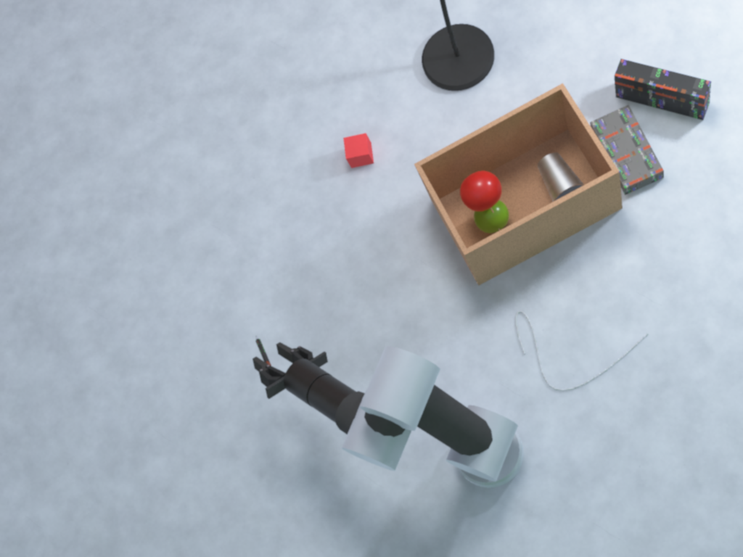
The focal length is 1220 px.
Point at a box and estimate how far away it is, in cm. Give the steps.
Pixel: (627, 149)
Edges: (609, 113), (645, 185)
Span in pixels = sqrt((645 - 609)^2 + (185 - 113)^2) = 80 px
Physical span: about 15.6 cm
Depth = focal length * physical span / span in pixels = 1220 * 15.6 / 80 = 237.9 cm
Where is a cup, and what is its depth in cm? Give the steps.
Pixel: (558, 176)
Edges: (544, 181), (569, 167)
Span in pixels = sqrt((569 - 544)^2 + (181 - 167)^2) = 29 px
Physical span: about 5.2 cm
Depth = focal length * physical span / span in pixels = 1220 * 5.2 / 29 = 218.8 cm
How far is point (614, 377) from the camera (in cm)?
214.4
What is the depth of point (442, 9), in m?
2.235
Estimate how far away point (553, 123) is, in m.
2.261
